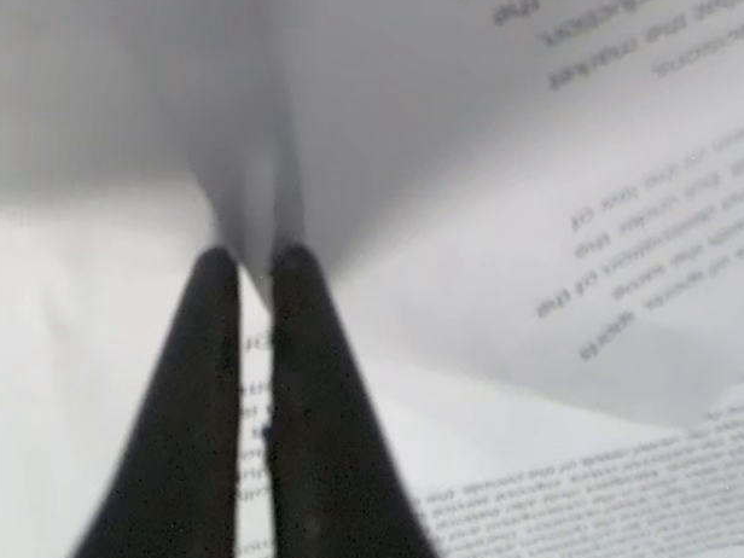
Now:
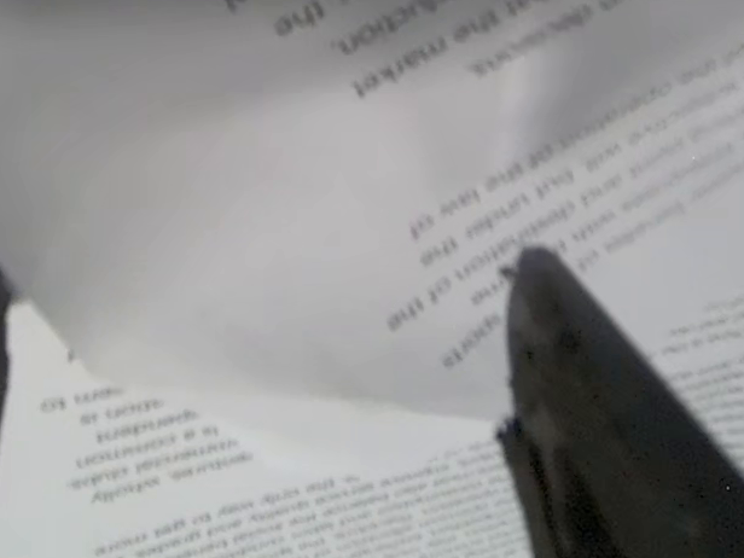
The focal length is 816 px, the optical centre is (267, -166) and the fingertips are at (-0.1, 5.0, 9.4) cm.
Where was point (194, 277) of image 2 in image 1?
[378, 268]
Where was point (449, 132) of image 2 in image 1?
[623, 130]
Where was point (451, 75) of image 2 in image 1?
[635, 74]
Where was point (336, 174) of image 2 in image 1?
[518, 163]
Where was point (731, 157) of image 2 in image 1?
out of view
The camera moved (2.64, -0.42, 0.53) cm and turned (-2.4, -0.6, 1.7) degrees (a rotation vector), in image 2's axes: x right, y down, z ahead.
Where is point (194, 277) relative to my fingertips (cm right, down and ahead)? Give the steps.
In image 1: (378, 268)
Lens distortion: small
Corrected for the turn = (378, 268) rotated by (2.4, 0.6, -1.7) degrees = (396, 222)
Disparity in x = 396 - 194 = 202 px
Pixels from centre = 396 - 267 = 129 px
Depth = (focal length * move right - pixels from centre * move ahead) / disparity = (816 * 2.64 - 129 * 0.53) / 202 = (2154.24 - 68.37) / 202 = 2085.87 / 202 = 10.3 cm
Right of the camera ~ -0.9 cm
Down from the camera ~ 5.2 cm
From the fingertips = (right, down, depth) - fingertips = (-0.9, 5.2, 10.3) - (-0.1, 5.0, 9.4) = (-0.8, 0.2, 0.9) cm
Is that point where the fingertips would close? maybe
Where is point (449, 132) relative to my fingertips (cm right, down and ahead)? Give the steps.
In image 1: (623, 130)
Lens distortion: small
Corrected for the turn = (623, 130) rotated by (2.4, 0.6, -1.7) degrees = (636, 83)
Disparity in x = 636 - 449 = 187 px
Pixels from centre = 636 - 267 = 369 px
Depth = (focal length * move right - pixels from centre * move ahead) / disparity = (816 * 2.64 - 369 * 0.53) / 187 = (2154.24 - 195.57) / 187 = 1958.67 / 187 = 10.5 cm
Right of the camera ~ 2.3 cm
Down from the camera ~ 3.6 cm
From the fingertips = (right, down, depth) - fingertips = (2.3, 3.6, 10.5) - (-0.1, 5.0, 9.4) = (2.4, -1.4, 1.1) cm
Is that point where the fingertips would close? no
